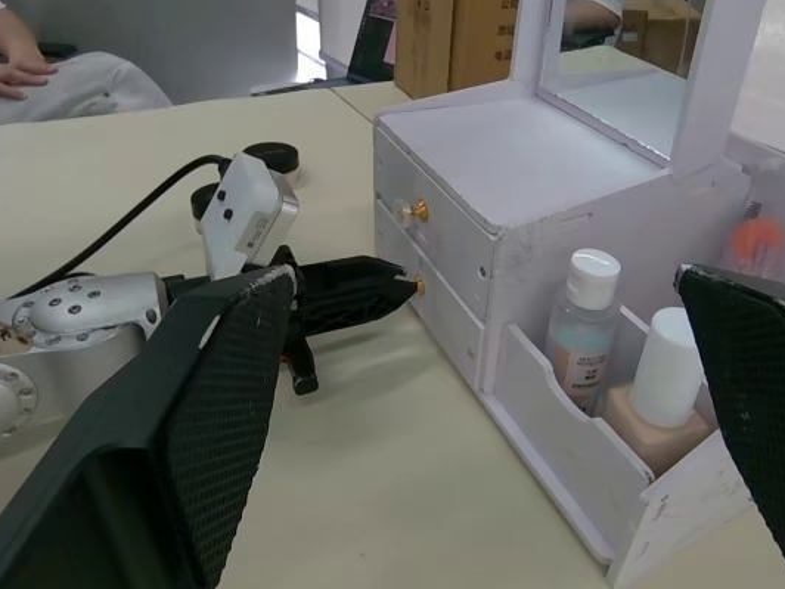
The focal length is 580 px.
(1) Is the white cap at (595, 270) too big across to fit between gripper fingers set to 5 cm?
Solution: Nope.
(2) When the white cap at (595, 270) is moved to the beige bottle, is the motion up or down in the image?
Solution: down
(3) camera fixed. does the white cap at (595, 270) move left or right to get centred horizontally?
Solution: left
